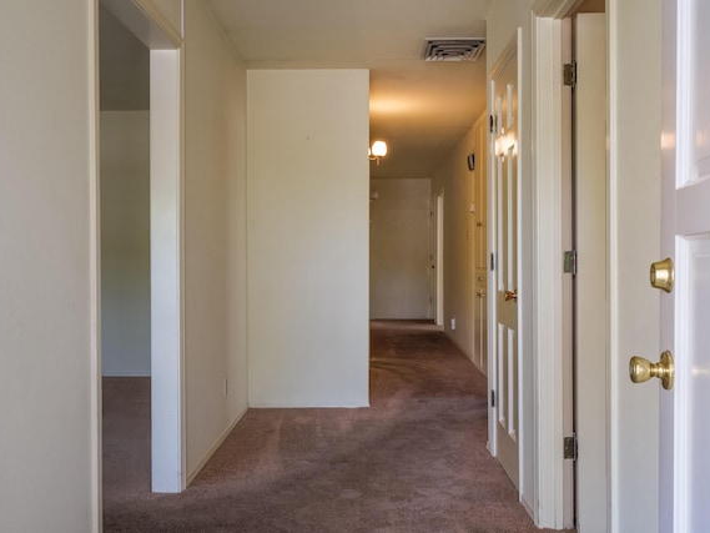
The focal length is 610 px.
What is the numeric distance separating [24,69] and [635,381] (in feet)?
4.91

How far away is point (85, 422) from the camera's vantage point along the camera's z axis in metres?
1.81

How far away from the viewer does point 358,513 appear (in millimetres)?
2547

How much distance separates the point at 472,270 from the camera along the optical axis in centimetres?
633

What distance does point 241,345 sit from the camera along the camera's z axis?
413cm

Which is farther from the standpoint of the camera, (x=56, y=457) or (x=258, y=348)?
(x=258, y=348)

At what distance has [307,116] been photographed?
435 cm

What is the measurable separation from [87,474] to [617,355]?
5.04 ft

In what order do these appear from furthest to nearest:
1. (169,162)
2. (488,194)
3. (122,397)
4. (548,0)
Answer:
(122,397), (488,194), (169,162), (548,0)

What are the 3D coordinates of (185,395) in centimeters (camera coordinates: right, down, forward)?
(-79, 60, 287)

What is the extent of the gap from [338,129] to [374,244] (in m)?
6.50

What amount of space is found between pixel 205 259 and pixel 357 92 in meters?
1.81

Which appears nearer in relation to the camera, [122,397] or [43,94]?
[43,94]

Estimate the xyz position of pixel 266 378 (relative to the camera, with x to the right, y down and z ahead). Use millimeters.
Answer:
(-628, 797, 4375)

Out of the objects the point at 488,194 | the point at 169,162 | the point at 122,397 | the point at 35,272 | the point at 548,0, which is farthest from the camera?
the point at 122,397

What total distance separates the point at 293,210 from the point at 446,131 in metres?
2.75

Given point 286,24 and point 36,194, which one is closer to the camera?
point 36,194

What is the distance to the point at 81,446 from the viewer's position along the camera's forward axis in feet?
5.85

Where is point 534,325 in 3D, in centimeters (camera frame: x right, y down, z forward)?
(72, 23, 245)

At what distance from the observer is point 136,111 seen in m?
5.63

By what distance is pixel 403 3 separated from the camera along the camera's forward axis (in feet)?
10.5

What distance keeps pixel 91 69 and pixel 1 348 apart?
894 millimetres

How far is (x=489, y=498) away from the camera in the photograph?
2.69 meters
